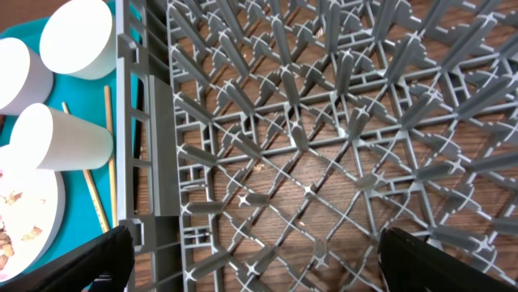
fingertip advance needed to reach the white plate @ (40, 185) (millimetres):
234
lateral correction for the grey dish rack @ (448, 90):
right
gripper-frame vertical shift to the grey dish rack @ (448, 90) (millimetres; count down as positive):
-12
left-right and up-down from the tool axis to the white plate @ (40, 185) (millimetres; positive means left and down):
[304, 132]
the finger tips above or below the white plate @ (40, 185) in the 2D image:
below
